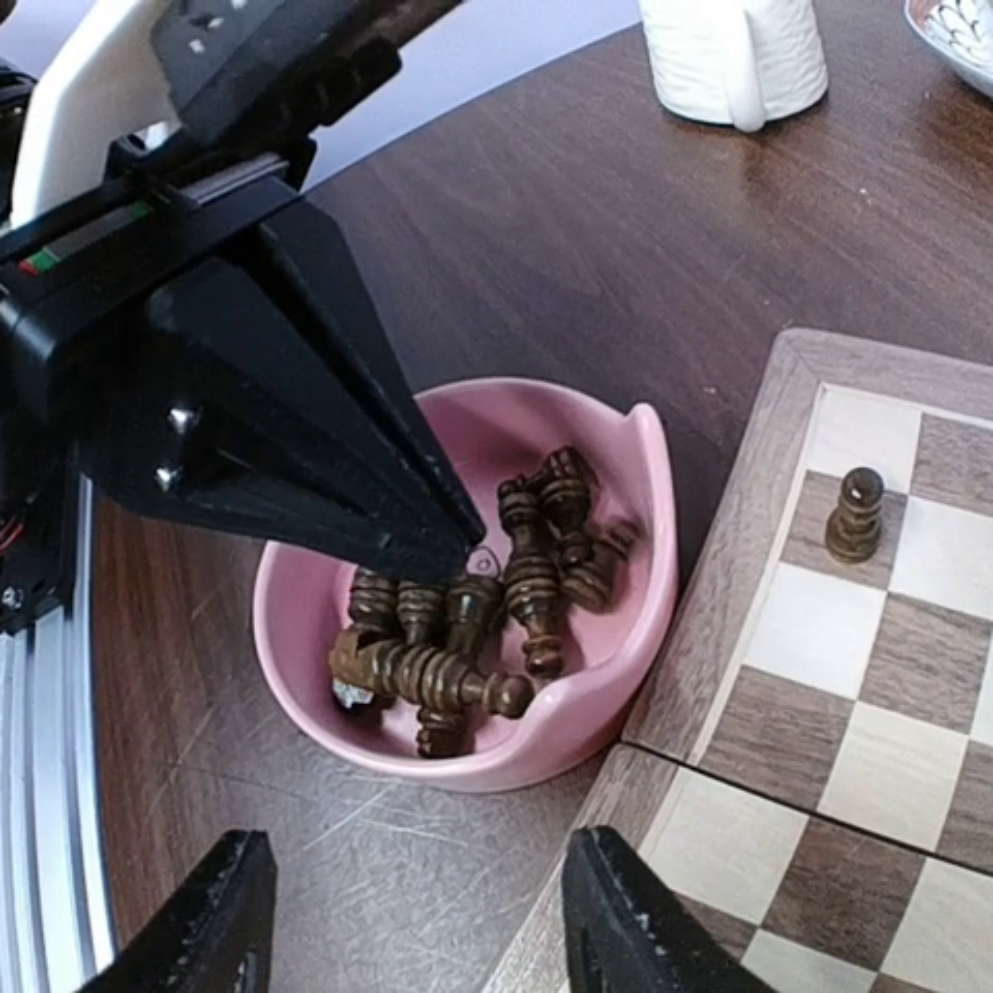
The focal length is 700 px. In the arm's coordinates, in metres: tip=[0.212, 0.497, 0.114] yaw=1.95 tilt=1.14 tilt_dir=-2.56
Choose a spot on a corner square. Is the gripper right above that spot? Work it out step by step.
Corner square: at (896, 770)
Going straight down, the gripper lands at: (568, 908)
Offset right in the image ≈ 0.086 m
Offset up in the image ≈ 0.013 m
Image right, in the arm's axes = (cos(yaw), sin(yaw)) = (cos(1.95), sin(1.95)) = (-0.370, 0.929)
Image up, in the arm's axes = (-sin(yaw), cos(yaw)) = (-0.929, -0.370)
Move = offset right × image right + offset up × image up = 0.086 × (-0.370, 0.929) + 0.013 × (-0.929, -0.370) = (-0.044, 0.075) m
New position = tip + move = (0.212, 0.497) + (-0.044, 0.075) = (0.168, 0.572) m
Distance to move = √((-0.044)² + 0.075²) = 0.087 m
Lined up (within 0.02 m)? 0.087 ≥ 0.02, so no
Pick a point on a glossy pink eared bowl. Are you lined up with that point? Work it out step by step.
Glossy pink eared bowl: at (495, 425)
Going straight down, the gripper lands at: (568, 908)
Offset right in the image ≈ 0.000 m
Offset up in the image ≈ 0.149 m
Image right, in the arm's axes = (cos(yaw), sin(yaw)) = (cos(1.95), sin(1.95)) = (-0.370, 0.929)
Image up, in the arm's axes = (-sin(yaw), cos(yaw)) = (-0.929, -0.370)
Move = offset right × image right + offset up × image up = 0.000 × (-0.370, 0.929) + 0.149 × (-0.929, -0.370) = (-0.138, -0.055) m
New position = tip + move = (0.212, 0.497) + (-0.138, -0.055) = (0.074, 0.442) m
Distance to move = √((-0.138)² + (-0.055)²) = 0.149 m
Lined up (within 0.02 m)? 0.149 ≥ 0.02, so no
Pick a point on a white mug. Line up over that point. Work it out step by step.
White mug: at (739, 63)
Going straight down, the gripper lands at: (568, 908)
Offset right in the image ≈ 0.149 m
Offset up in the image ≈ 0.290 m
Image right, in the arm's axes = (cos(yaw), sin(yaw)) = (cos(1.95), sin(1.95)) = (-0.370, 0.929)
Image up, in the arm's axes = (-sin(yaw), cos(yaw)) = (-0.929, -0.370)
Move = offset right × image right + offset up × image up = 0.149 × (-0.370, 0.929) + 0.290 × (-0.929, -0.370) = (-0.325, 0.031) m
New position = tip + move = (0.212, 0.497) + (-0.325, 0.031) = (-0.113, 0.528) m
Distance to move = √((-0.325)² + 0.031²) = 0.326 m
Lined up before moving (within 0.02 m)? 0.326 ≥ 0.02, so no
